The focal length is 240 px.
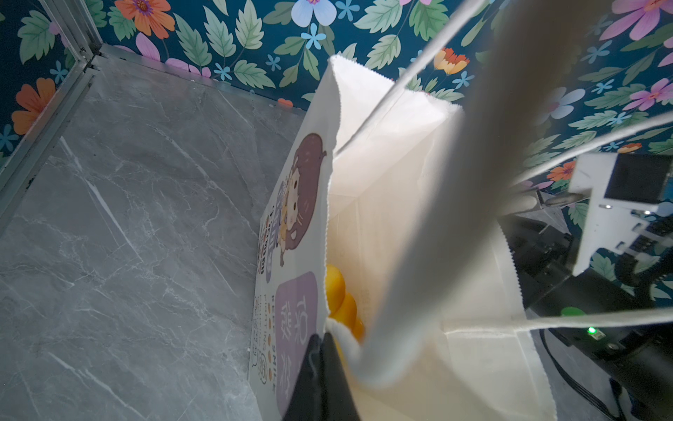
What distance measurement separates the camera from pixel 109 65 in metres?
0.385

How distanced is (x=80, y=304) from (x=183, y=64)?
1.301 feet

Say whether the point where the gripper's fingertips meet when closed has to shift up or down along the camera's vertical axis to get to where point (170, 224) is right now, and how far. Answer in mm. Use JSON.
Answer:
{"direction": "up", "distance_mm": 35}

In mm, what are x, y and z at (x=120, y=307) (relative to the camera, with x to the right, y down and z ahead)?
(-244, 107, 283)

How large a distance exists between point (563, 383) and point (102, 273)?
796 millimetres

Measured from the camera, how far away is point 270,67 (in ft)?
1.423

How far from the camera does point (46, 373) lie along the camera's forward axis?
0.245m

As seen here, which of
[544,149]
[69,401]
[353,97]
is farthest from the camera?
[544,149]

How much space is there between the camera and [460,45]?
0.382 meters

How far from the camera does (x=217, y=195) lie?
0.368 m

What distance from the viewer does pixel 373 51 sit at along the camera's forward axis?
0.399m

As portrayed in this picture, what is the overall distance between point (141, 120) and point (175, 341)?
0.313 metres

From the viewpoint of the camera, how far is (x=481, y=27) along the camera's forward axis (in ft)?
1.175

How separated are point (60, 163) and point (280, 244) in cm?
36.8

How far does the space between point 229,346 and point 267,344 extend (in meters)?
0.165

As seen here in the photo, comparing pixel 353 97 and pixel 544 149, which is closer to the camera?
pixel 353 97

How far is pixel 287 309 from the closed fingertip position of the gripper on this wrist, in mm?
41

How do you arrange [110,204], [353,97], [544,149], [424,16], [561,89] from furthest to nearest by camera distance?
[544,149] → [561,89] → [424,16] → [110,204] → [353,97]

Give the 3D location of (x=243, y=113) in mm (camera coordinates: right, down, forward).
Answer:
(-148, -171, 436)

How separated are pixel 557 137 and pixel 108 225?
857mm

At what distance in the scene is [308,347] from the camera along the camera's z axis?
8.6 centimetres

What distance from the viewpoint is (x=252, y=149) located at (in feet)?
1.363

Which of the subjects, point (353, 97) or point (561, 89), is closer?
point (353, 97)

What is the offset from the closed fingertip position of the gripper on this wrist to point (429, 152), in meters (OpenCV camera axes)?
(0.088, -0.096, 0.097)

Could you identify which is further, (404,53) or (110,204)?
(404,53)

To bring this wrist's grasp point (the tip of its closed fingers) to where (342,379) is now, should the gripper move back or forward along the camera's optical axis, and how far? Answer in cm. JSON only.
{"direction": "back", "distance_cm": 2.5}

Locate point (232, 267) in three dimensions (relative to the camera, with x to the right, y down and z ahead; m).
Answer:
(-0.130, 0.074, 0.338)
